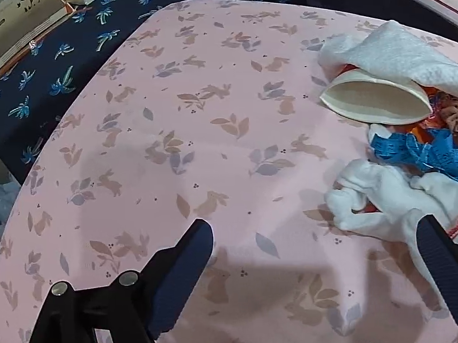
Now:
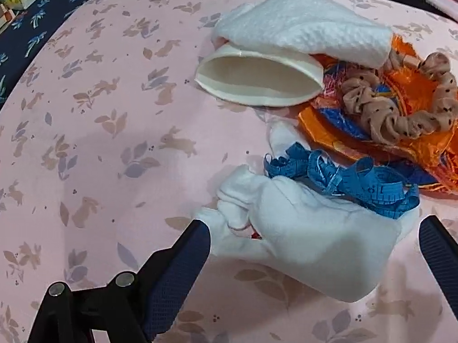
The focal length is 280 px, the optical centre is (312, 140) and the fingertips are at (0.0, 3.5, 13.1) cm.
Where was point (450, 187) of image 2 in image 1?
out of view
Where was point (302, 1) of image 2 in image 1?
[411, 42]
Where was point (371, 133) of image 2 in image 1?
out of view
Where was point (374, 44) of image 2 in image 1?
out of view
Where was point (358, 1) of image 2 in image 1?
[428, 39]
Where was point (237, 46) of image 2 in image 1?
[370, 74]
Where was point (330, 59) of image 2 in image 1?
[434, 91]
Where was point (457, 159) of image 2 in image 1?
out of view
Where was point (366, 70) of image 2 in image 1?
[457, 100]
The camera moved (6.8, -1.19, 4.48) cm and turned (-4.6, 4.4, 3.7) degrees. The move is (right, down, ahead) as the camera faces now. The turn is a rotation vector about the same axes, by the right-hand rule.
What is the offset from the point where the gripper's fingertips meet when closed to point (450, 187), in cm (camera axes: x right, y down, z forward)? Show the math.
In image 1: out of view, so can't triangulate
Estimated depth ≈ 16.3 cm
Right of the camera ≈ 8.9 cm
Down from the camera ≈ 3.0 cm
Offset = (right, down, depth) - fingertips = (8.9, 3.0, 16.3) - (0.0, 3.5, 13.1) = (8.9, -0.5, 3.2) cm
Between the fingers? no
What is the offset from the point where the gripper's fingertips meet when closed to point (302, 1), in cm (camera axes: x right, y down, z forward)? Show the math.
In image 1: (411, 42)
Lens distortion: too large to triangulate
Estimated depth ≈ 16.9 cm
Right of the camera ≈ -0.7 cm
Down from the camera ≈ -9.3 cm
Offset = (right, down, depth) - fingertips = (-0.7, -9.3, 16.9) - (0.0, 3.5, 13.1) = (-0.7, -12.8, 3.8) cm
Between the fingers? no
